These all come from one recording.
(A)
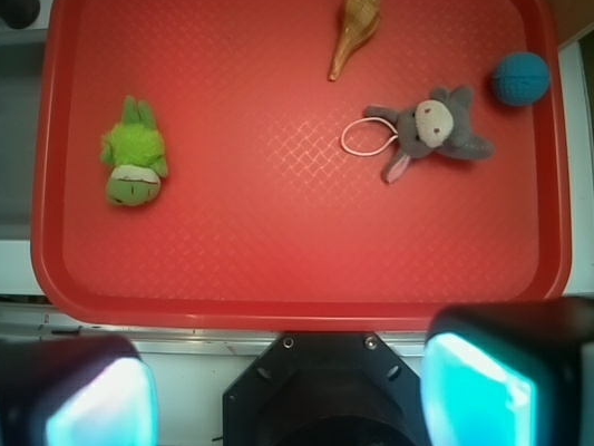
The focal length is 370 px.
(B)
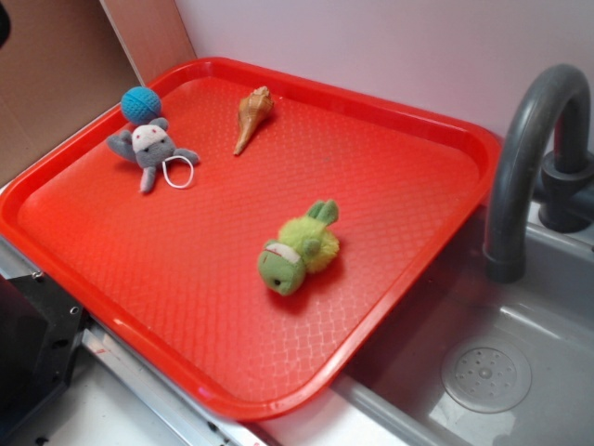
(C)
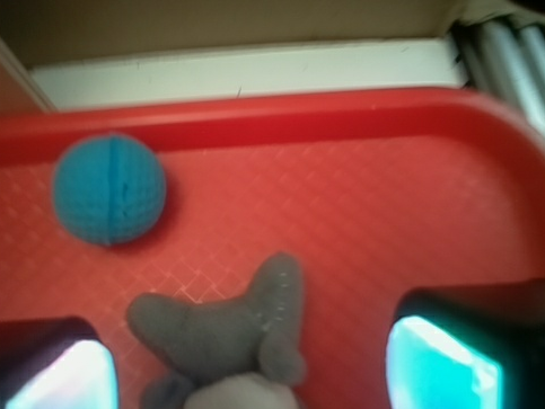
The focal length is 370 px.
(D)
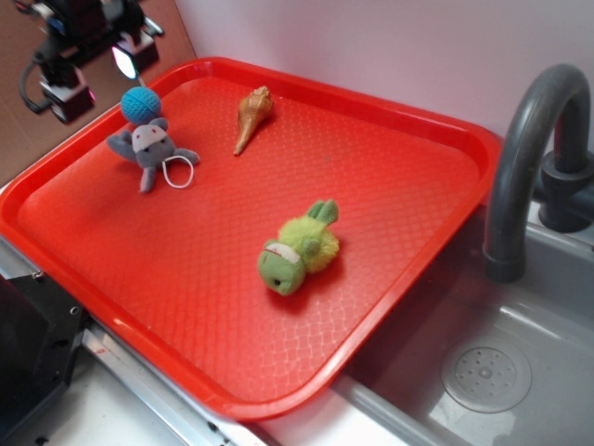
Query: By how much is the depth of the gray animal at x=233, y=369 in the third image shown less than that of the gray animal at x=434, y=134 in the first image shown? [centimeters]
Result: 13.8
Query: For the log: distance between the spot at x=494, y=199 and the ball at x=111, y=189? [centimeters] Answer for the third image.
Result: 17.5
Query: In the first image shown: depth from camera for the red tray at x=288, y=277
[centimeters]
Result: 29.2
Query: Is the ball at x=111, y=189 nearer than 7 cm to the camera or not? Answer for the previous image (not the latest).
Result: no
